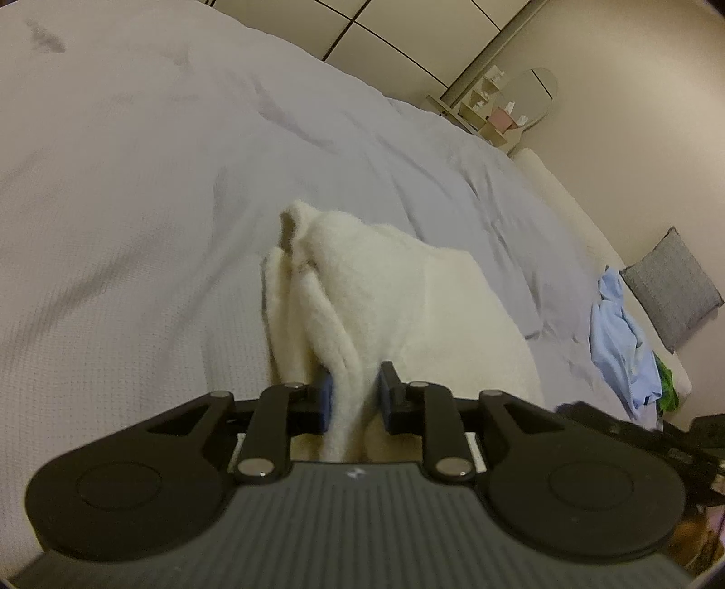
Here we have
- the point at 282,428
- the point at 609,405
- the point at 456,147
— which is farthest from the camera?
the point at 456,147

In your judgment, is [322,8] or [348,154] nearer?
[348,154]

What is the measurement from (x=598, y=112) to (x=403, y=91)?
1348mm

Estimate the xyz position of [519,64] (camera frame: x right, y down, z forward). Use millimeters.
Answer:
(1083, -1566, 1687)

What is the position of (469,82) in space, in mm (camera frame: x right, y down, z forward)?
(821, -1589, 2043)

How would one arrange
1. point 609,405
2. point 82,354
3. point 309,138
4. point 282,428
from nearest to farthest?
point 282,428 < point 82,354 < point 309,138 < point 609,405

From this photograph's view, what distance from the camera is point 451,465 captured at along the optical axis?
0.212ft

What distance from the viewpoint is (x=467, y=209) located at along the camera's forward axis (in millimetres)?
725

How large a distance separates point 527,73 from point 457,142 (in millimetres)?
1365

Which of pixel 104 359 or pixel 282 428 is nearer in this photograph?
pixel 282 428

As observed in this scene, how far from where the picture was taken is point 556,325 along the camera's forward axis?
65.6 centimetres

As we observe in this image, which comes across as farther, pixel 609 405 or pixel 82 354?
pixel 609 405

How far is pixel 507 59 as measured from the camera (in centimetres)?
175.2

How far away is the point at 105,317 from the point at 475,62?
9.000ft

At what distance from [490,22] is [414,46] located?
2.038 feet

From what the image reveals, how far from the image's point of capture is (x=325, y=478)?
0.06 m

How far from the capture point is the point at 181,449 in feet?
0.22

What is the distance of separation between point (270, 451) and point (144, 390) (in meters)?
0.10

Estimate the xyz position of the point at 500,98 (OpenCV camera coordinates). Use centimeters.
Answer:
(96.1, -134.9, 185.6)

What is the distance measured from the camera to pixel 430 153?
83.9cm

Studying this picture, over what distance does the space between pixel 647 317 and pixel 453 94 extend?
1993 mm

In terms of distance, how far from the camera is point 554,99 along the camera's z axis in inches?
59.79

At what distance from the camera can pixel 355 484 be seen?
0.06 m
